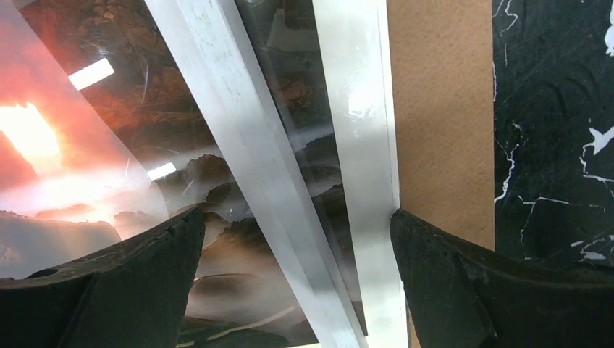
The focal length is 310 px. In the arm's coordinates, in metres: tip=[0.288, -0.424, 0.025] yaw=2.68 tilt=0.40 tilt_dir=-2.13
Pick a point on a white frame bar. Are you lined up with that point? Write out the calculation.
White frame bar: pixel (201, 27)
Where the gripper would land: (296, 214)
Gap right in the image ≈ -0.029 m
Gap up in the image ≈ 0.081 m
Image right, in the arm's axes = (cos(yaw), sin(yaw)) = (cos(2.68), sin(2.68)) = (-0.895, 0.445)
Image up, in the arm's axes = (-sin(yaw), cos(yaw)) = (-0.445, -0.895)
Move = gap right · image right + gap up · image up = -0.029 · (-0.895, 0.445) + 0.081 · (-0.445, -0.895) = (-0.010, -0.085) m
New position = tip + move = (0.288, -0.424) + (-0.010, -0.085) = (0.278, -0.509) m
Distance to move = √((-0.010)² + (-0.085)²) = 0.086 m
Lined up (within 0.02 m)? 0.086 ≥ 0.02, so no
